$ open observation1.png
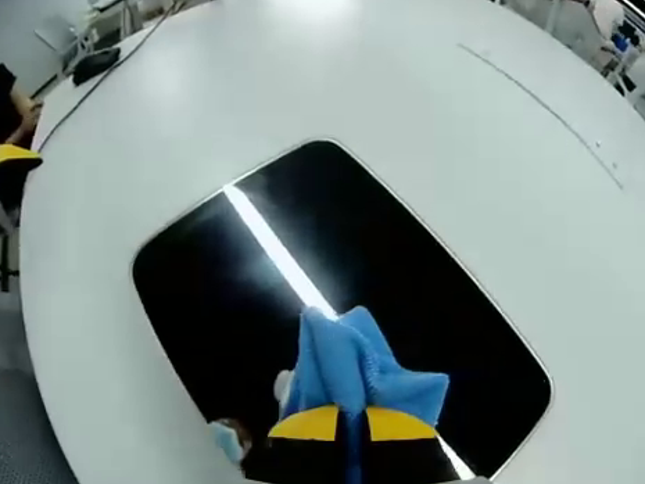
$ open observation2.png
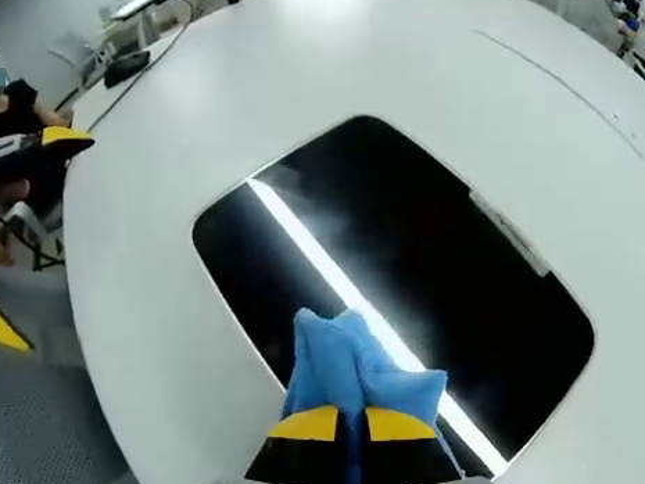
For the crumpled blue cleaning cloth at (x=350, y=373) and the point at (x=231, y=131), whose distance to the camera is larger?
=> point at (x=231, y=131)
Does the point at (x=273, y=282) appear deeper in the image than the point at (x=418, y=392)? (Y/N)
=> Y
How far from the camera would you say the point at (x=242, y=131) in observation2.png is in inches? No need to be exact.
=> 9
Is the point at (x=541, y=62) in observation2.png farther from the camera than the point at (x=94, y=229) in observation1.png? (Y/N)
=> Y
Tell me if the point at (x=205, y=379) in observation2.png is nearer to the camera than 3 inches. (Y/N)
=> N
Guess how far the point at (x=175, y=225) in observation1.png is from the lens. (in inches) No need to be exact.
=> 7
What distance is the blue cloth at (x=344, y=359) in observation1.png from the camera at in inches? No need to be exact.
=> 4
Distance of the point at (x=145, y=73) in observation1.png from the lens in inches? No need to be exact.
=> 11
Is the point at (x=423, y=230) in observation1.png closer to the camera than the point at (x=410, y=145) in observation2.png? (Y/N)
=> Y
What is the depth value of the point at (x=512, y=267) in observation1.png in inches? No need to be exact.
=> 6
